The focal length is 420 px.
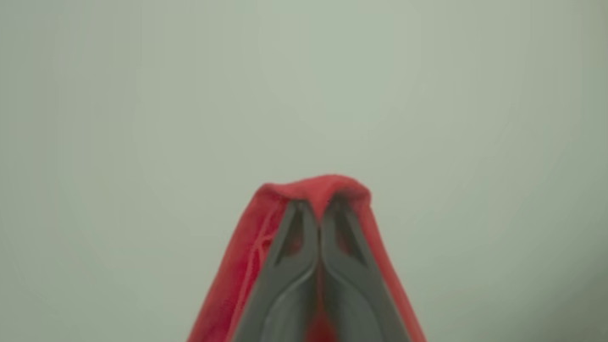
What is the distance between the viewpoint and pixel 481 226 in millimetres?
855

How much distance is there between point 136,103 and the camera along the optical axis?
60.3 centimetres

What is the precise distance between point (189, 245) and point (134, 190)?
11.3 cm

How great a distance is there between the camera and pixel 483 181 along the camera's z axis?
2.810ft

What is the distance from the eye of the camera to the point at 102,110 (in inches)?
23.04

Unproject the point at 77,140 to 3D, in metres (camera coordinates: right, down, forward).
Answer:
(-0.308, -0.042, 0.576)

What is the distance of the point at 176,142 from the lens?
0.626 m

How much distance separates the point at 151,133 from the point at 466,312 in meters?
0.692

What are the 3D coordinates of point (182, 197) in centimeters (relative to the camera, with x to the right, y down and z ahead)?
(-18.1, 4.0, 63.0)

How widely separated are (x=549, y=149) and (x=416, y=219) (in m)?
0.407

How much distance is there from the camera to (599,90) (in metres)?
1.002

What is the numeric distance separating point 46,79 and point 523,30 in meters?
0.922

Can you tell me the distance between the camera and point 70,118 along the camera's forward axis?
0.571 m

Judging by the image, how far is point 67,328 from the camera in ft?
1.863

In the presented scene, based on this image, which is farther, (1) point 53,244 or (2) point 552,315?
(2) point 552,315

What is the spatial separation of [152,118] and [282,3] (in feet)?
0.927

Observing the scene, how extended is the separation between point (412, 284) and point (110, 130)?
587 millimetres

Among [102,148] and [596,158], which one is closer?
[102,148]

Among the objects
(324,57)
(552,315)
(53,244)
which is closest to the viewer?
(53,244)

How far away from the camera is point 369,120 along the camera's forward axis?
75.1 centimetres

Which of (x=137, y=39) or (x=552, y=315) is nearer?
(x=137, y=39)

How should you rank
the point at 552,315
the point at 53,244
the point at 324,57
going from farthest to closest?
the point at 552,315 > the point at 324,57 > the point at 53,244

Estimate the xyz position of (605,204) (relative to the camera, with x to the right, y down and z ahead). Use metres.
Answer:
(0.785, 0.087, 1.013)
